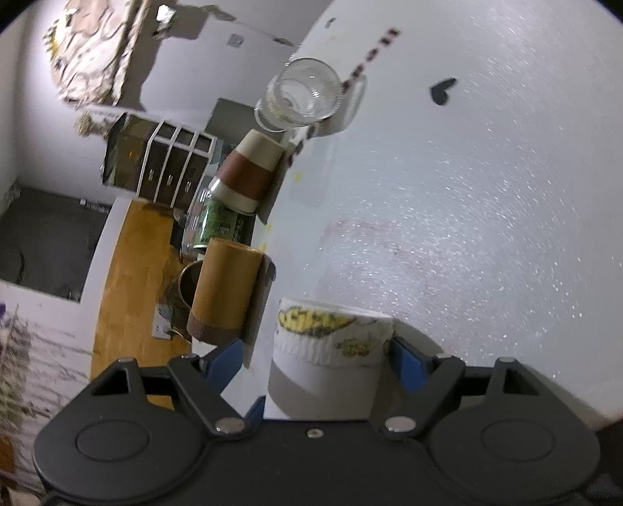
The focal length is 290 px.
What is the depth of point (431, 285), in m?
0.15
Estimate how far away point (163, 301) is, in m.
1.19
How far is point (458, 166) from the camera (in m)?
0.15
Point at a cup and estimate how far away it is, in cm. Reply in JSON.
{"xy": [331, 350], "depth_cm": 12.8}
